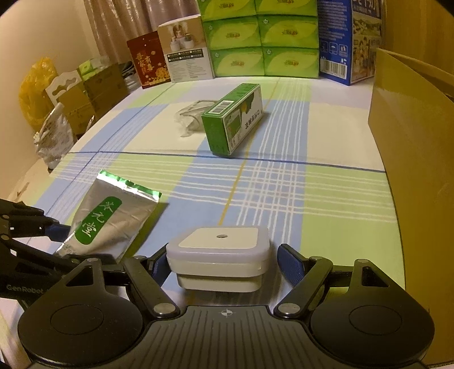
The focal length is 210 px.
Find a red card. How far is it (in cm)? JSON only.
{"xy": [147, 60], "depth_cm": 47.4}
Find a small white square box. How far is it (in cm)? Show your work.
Position in the image: (218, 255)
Endpoints: (167, 259), (269, 259)
Size in the image = 269 - 167 = 102 px
Actual size: about 5.2 cm
Depth = focal length * actual size / size in the image = 210 * 5.2 / 102 = 10.7 cm
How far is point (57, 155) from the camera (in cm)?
84.1
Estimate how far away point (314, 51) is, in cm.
35.8
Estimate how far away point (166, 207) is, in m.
0.223
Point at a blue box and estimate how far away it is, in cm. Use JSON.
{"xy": [349, 43], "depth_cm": 30.0}
